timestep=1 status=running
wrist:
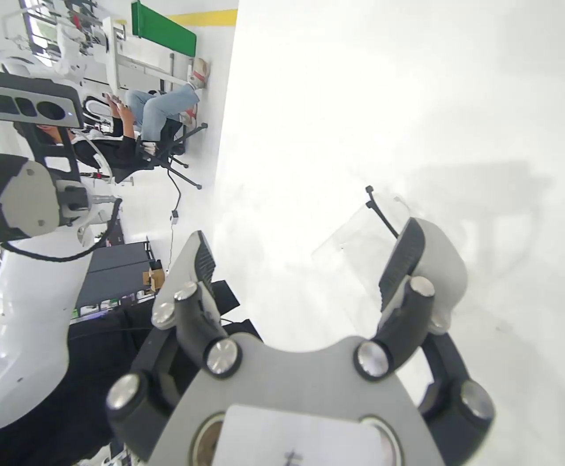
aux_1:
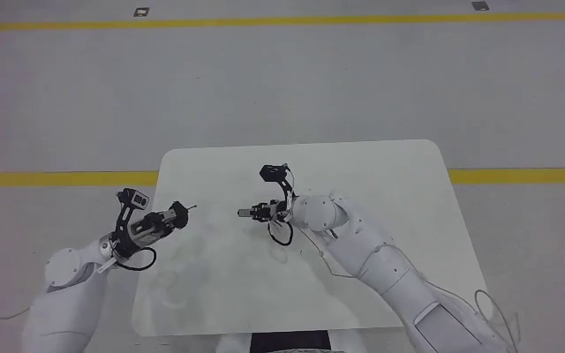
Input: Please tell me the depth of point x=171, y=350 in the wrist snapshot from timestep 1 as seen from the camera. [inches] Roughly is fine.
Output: Close to 3 inches.
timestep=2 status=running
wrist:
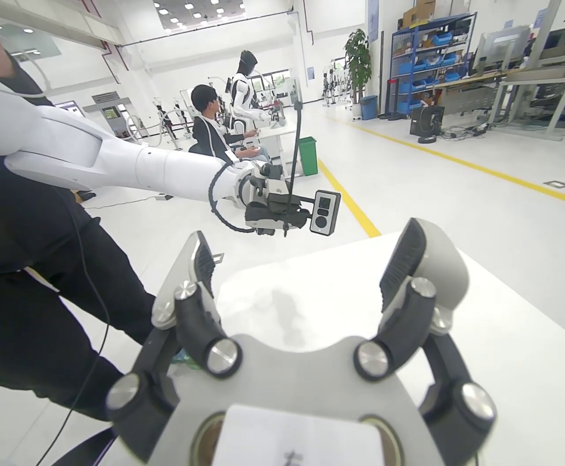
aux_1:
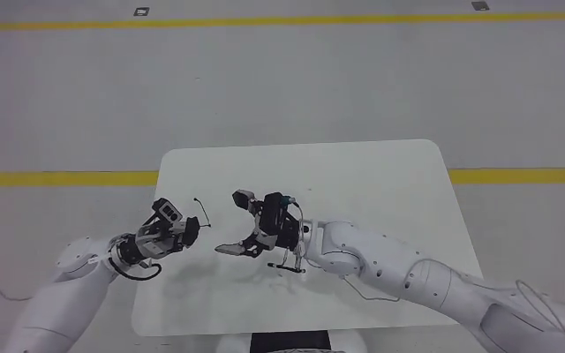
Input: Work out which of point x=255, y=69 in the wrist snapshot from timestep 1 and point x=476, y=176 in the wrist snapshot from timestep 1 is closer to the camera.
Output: Closer: point x=476, y=176 in the wrist snapshot from timestep 1
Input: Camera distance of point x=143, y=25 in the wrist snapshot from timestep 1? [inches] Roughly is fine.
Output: About 66 inches from the camera.
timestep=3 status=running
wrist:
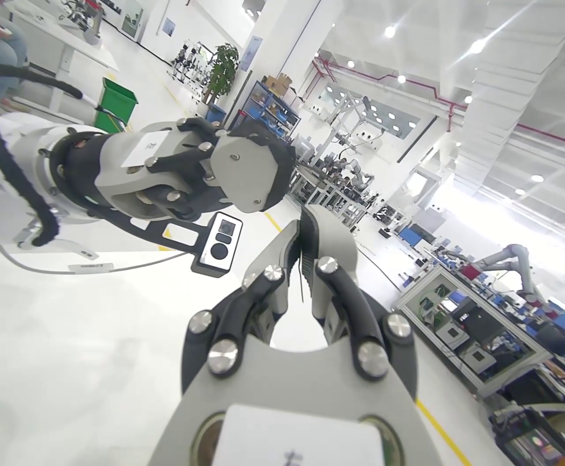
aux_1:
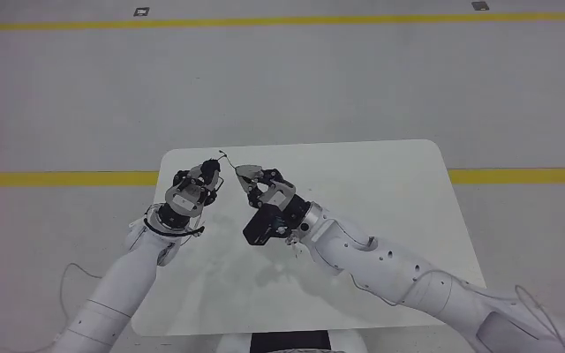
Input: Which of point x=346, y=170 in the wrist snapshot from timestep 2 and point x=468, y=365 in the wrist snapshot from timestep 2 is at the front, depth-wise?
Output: It looks like point x=468, y=365 in the wrist snapshot from timestep 2 is nearer.
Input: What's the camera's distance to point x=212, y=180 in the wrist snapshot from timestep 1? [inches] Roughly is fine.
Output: Depth: 80 inches.
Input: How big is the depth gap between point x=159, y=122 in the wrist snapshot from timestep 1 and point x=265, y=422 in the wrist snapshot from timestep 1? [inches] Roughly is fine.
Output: Close to 64 inches.
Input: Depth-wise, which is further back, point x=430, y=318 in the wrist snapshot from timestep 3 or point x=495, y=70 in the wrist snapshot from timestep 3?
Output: Point x=495, y=70 in the wrist snapshot from timestep 3 sits farther back.
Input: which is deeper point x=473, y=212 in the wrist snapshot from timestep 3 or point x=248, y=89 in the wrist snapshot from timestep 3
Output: Farther: point x=473, y=212 in the wrist snapshot from timestep 3
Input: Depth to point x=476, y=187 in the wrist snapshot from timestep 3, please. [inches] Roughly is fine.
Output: About 230 inches from the camera.
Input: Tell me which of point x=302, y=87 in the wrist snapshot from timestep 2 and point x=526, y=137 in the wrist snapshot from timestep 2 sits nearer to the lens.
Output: That's point x=526, y=137 in the wrist snapshot from timestep 2.
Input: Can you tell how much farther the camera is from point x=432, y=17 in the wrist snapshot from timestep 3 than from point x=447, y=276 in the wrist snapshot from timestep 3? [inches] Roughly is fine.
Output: Point x=432, y=17 in the wrist snapshot from timestep 3 sits 44 inches further back.
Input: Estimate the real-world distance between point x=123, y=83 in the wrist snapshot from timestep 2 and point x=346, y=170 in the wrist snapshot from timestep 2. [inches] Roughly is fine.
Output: Close to 243 inches.
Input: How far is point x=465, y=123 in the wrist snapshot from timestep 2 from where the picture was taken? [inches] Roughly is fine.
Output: Approximately 133 inches.
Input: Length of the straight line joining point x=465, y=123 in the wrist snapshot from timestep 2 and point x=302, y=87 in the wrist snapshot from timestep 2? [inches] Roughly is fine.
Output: Best guess: 176 inches.
